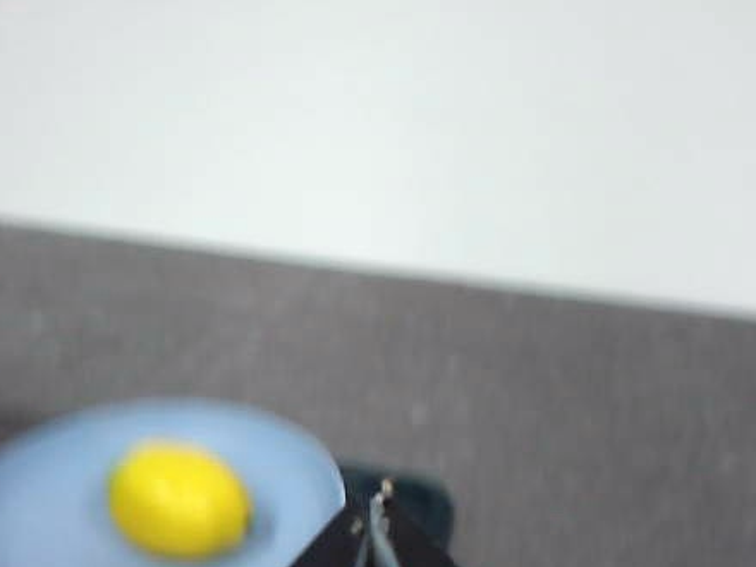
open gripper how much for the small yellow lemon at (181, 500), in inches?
2.7 in.
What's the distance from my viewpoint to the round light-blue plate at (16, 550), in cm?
39.3 cm.
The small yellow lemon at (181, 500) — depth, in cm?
37.4 cm.
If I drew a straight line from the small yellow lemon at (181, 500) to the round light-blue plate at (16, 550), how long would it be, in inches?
3.7 in.
